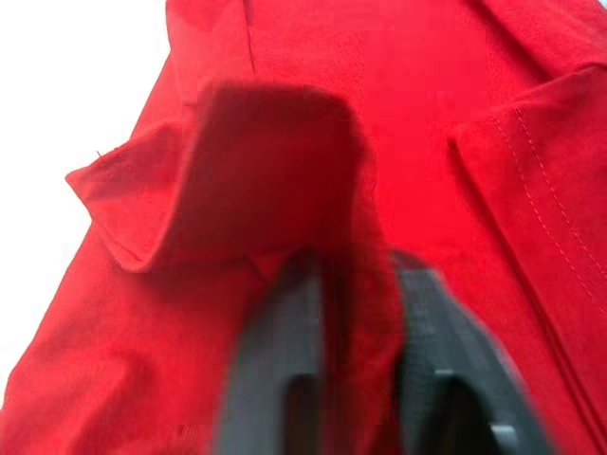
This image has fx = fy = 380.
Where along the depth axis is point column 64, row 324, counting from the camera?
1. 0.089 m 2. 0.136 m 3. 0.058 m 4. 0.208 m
1.

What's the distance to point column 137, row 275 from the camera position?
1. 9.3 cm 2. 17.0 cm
1.

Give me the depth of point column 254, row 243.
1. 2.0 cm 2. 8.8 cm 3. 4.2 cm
2.

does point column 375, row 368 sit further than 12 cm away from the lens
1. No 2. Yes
1.

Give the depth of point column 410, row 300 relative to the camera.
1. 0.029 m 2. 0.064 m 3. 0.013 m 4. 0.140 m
2.

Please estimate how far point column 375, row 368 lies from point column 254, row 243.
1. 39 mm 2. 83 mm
1.

